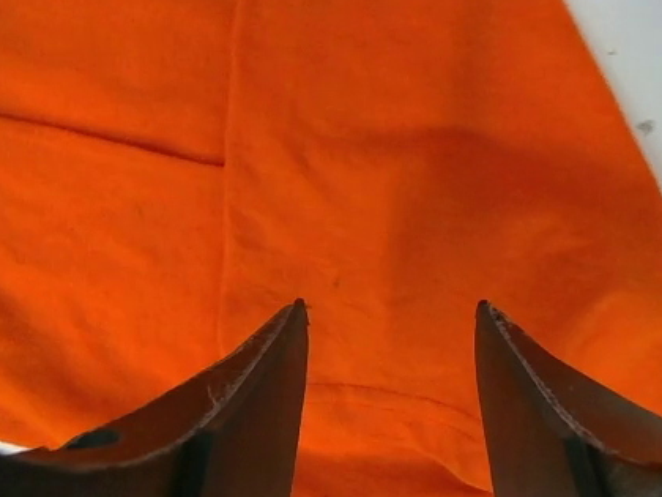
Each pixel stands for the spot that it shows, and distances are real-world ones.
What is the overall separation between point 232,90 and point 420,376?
0.117 m

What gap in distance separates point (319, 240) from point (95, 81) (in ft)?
0.298

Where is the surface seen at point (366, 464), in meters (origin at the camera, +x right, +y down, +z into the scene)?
(0.013, 0.080, 0.229)

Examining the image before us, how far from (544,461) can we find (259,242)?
14.8 centimetres

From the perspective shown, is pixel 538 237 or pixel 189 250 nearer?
pixel 538 237

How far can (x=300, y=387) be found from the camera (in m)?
0.140

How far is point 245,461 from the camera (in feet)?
0.302

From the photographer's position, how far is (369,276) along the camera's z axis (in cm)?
21.1

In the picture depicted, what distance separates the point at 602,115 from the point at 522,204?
40 millimetres

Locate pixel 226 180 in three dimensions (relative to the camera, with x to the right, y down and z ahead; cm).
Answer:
(-3.5, -2.3, 21.2)

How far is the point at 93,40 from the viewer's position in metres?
0.208

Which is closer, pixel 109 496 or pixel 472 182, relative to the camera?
pixel 109 496

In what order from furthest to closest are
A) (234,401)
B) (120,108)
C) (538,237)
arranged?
(120,108) > (538,237) > (234,401)

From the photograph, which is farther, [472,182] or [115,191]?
[115,191]

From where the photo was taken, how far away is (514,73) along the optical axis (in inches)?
7.60

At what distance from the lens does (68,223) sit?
8.78 inches

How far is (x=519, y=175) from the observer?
0.640 feet

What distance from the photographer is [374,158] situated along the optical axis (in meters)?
0.203

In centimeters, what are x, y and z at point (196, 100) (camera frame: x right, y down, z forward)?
(-4.4, -4.9, 20.9)

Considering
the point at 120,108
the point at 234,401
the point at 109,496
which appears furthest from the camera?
the point at 120,108

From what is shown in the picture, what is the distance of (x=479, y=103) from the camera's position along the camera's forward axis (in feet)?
0.645

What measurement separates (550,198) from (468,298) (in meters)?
0.043
